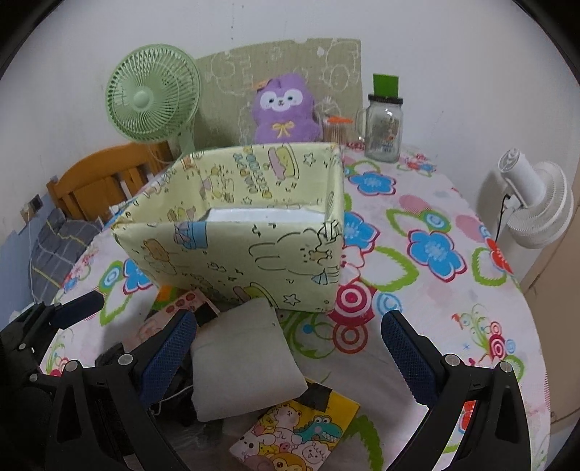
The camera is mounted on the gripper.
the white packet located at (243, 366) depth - 4.8 inches.
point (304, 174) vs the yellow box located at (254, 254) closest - The yellow box located at (254, 254).
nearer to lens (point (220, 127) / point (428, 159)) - Point (428, 159).
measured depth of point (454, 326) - 6.1 inches.
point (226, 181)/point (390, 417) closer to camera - Point (390, 417).
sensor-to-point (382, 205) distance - 11.6 inches.
